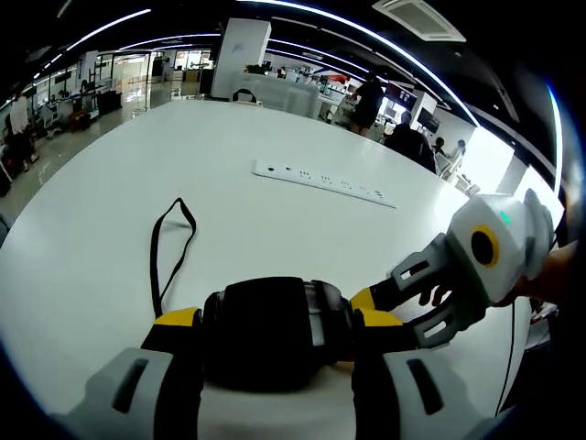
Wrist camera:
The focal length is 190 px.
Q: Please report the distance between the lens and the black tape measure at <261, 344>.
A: Approximately 6.2 cm.
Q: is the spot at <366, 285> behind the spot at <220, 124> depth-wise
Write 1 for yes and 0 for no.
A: 0
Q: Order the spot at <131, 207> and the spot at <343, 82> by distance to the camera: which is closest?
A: The spot at <131, 207>.
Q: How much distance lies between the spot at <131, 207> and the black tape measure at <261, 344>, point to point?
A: Approximately 22.7 cm.
